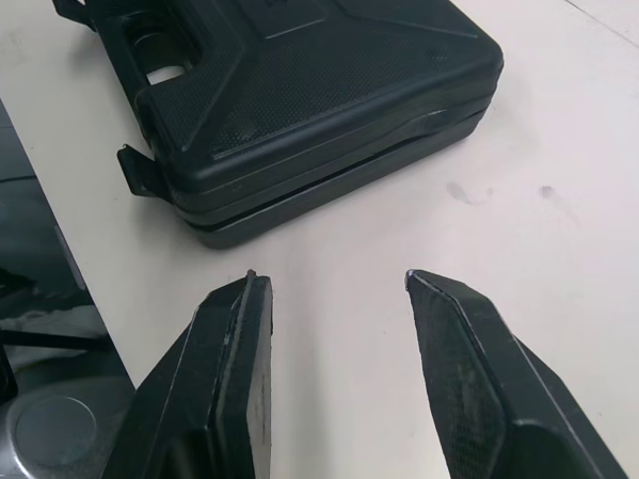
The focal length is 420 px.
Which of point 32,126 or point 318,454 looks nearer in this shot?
point 318,454

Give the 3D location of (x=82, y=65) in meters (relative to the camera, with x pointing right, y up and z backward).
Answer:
(-0.160, 0.118, -0.279)

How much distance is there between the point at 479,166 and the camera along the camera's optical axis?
0.752 ft

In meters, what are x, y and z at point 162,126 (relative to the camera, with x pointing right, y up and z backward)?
(-0.066, 0.048, -0.175)

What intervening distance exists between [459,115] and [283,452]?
0.18 meters

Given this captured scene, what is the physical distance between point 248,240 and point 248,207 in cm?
2.9

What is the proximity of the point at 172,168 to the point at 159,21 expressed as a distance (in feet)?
0.46

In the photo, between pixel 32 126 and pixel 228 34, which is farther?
pixel 32 126

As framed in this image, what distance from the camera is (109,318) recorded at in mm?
194

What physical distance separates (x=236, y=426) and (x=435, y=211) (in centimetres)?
18.1

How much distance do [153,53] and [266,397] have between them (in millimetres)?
254

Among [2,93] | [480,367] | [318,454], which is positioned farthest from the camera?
[2,93]

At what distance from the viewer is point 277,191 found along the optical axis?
188mm

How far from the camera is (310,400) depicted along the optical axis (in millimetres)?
175

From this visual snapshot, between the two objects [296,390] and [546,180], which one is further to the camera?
[546,180]

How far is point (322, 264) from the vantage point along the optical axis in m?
0.20

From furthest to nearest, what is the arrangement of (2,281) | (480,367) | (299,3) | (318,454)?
(2,281), (299,3), (318,454), (480,367)

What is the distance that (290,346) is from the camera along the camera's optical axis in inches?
7.33

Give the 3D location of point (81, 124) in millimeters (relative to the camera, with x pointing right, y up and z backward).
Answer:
(-147, 71, -254)

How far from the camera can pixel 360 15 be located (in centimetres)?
20.8

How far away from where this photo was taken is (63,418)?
301mm

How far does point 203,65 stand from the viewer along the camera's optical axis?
19.1 centimetres

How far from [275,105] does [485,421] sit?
0.15 m
